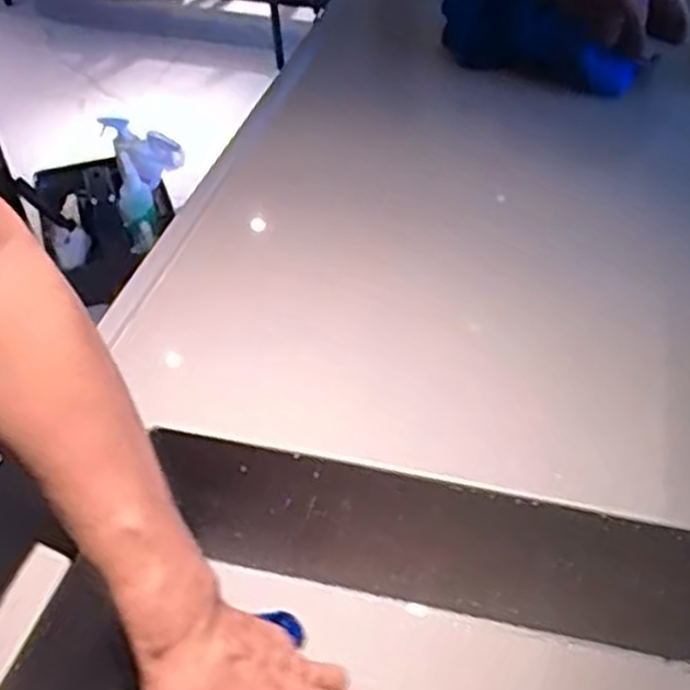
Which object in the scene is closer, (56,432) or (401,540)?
(56,432)

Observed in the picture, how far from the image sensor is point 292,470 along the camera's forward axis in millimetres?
490

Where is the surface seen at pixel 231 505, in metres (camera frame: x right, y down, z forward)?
(-0.072, 0.104, 0.539)

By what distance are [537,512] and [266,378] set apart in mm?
595

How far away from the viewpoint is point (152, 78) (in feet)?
8.563

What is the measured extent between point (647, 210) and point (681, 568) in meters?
0.635

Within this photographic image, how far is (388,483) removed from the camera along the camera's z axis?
47.7cm

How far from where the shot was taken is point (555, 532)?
18.22 inches

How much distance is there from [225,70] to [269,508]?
2.280 metres

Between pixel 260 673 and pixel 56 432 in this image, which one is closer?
pixel 56 432

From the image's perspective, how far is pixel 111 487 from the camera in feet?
1.269

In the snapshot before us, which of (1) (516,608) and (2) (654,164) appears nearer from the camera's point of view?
(1) (516,608)

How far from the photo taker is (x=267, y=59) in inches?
105.24

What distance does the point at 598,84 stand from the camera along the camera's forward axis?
33.04 inches

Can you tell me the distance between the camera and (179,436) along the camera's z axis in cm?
49.2

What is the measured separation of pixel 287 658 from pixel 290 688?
19 millimetres

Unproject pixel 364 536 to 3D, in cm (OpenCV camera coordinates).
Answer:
(1.3, 12.2, 52.1)

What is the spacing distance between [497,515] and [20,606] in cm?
25.5

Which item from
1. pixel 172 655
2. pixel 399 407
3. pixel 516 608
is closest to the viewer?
pixel 172 655

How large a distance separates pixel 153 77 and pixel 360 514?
7.808 ft

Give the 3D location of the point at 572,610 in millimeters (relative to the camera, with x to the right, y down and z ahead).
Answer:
(147, 171, 515)

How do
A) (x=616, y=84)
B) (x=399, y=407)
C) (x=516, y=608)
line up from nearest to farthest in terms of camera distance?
(x=516, y=608)
(x=616, y=84)
(x=399, y=407)

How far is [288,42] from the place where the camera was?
2.658m
